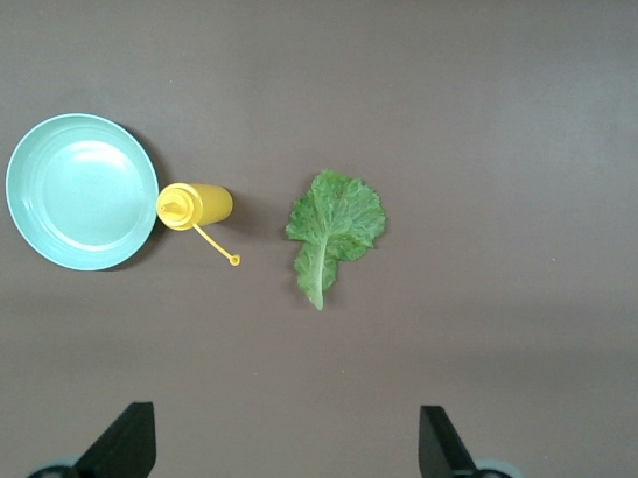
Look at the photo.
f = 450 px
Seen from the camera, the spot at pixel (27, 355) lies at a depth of 24.8 in.
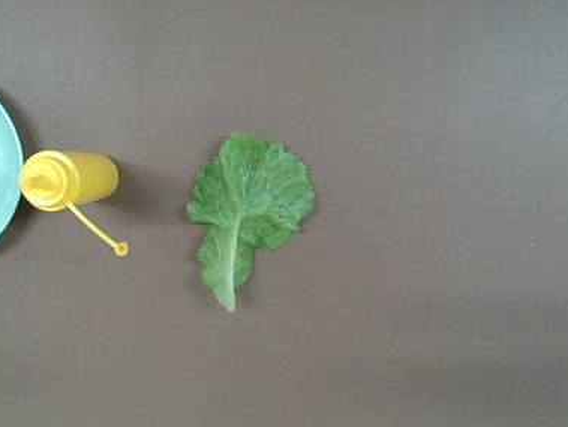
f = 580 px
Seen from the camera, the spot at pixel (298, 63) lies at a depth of 22.9 in.
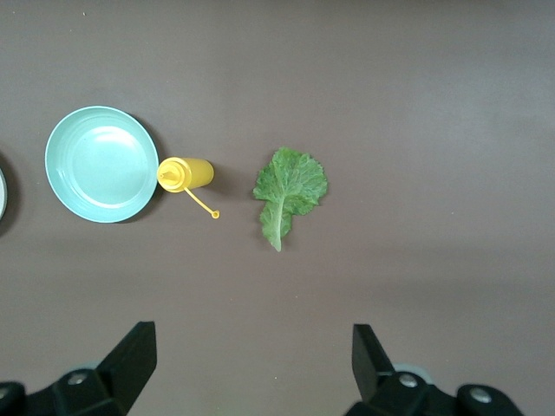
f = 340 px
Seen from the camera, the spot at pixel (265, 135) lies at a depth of 22.8 in.
